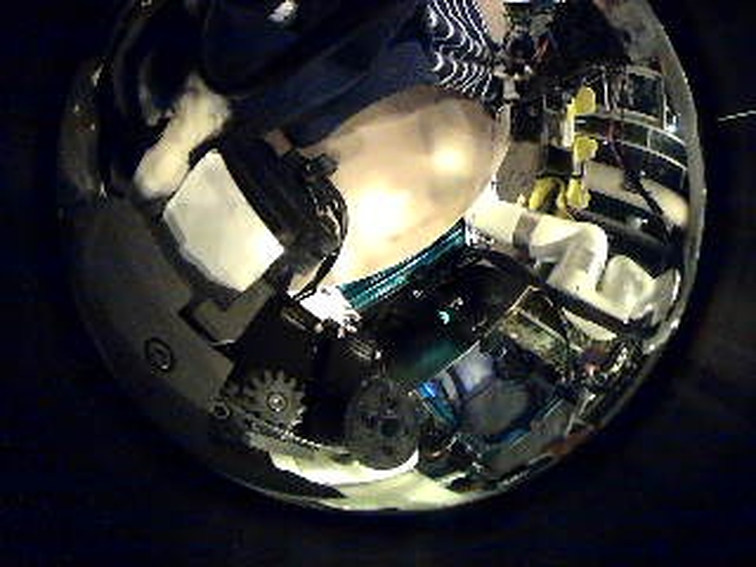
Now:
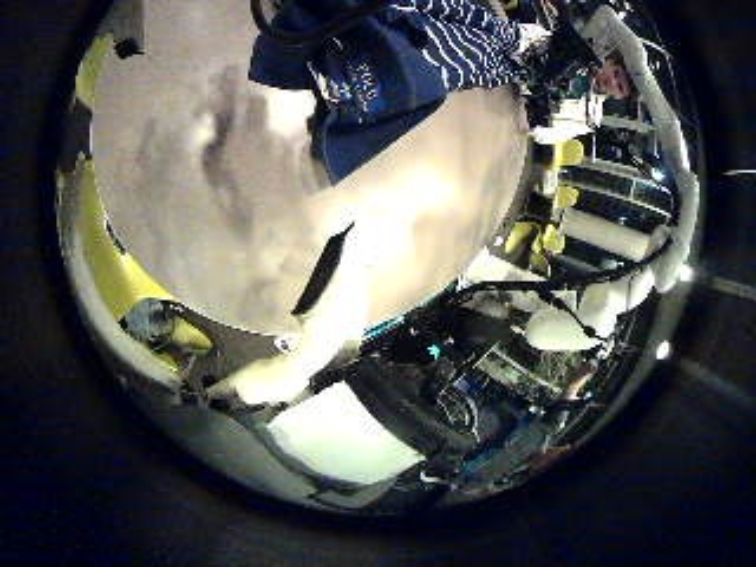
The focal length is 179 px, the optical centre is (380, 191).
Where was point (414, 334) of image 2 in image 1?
[420, 296]
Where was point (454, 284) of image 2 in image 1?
[463, 238]
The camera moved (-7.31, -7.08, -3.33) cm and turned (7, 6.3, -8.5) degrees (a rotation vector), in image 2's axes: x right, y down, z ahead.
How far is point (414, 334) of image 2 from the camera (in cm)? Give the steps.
Same point in image 1: (420, 296)
Lens distortion: too large to triangulate
Depth ~ 35.8 cm
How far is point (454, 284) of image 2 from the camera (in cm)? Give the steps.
Same point in image 1: (463, 238)
Lens distortion: too large to triangulate
Depth ~ 45.8 cm
